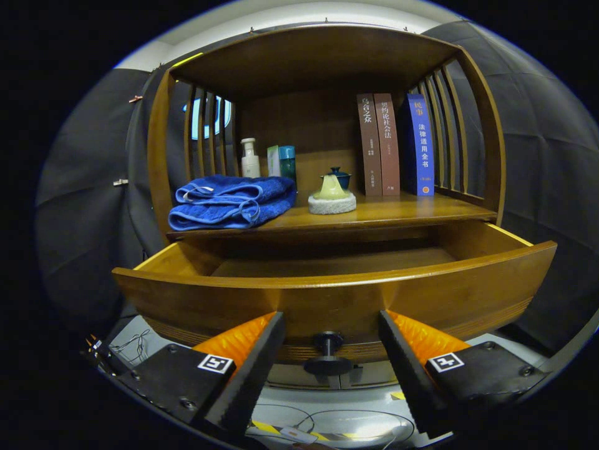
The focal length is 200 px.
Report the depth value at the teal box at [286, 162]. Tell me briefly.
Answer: Roughly 46.0 centimetres from the viewpoint.
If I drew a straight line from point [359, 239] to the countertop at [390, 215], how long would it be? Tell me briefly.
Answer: 19.8 centimetres
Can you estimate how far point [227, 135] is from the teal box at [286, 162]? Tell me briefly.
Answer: Around 24.2 centimetres, point to point.
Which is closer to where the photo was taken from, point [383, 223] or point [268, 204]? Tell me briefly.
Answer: Point [383, 223] sits closer.
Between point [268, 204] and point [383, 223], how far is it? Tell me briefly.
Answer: About 16.6 centimetres, straight-line.
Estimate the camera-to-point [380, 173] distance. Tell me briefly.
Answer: Around 38.7 centimetres.
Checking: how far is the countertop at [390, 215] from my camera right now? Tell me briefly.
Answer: It's roughly 24.8 centimetres from the lens.
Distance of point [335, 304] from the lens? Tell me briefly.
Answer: Close to 12.6 centimetres.
